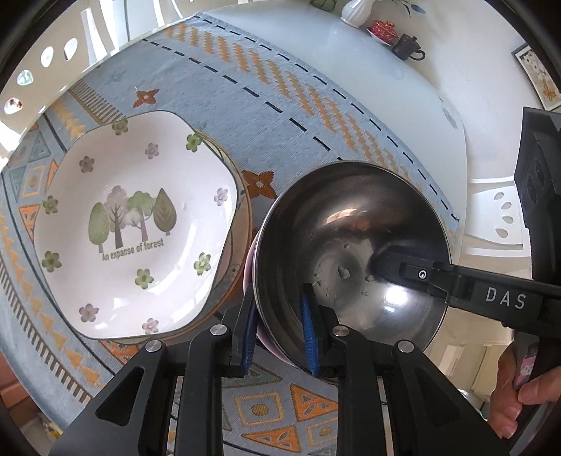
Find which of the surface at 381,220 and the surface at 345,122 lies farther from the camera. Answer in a sentence. The surface at 345,122 sits farther back.
Less than 20 centimeters from the camera: is that where the surface at 430,186 is? no
Please determine how far apart the surface at 129,101 and the surface at 426,311 are. Tell me briefly. 38.9 centimeters or so.
What is the distance between the camera and the surface at 213,331? Tell me briefly. Somewhere near 7.9 centimeters.
Estimate the depth separation of the surface at 129,101 relative to the surface at 426,311. Answer in a sentence. That's about 6.3 centimeters.
Please compute the straight-line distance between the surface at 161,264 and the surface at 213,331. Tell me briefly. roughly 10.1 centimeters
Based on this photo, what's the distance between the surface at 381,220 and the surface at 345,122? Tell me briefly. Straight line: 19.9 centimeters.
Checking: how far is the surface at 161,264 from my camera right now? Tell me briefly. Roughly 15.3 centimeters.
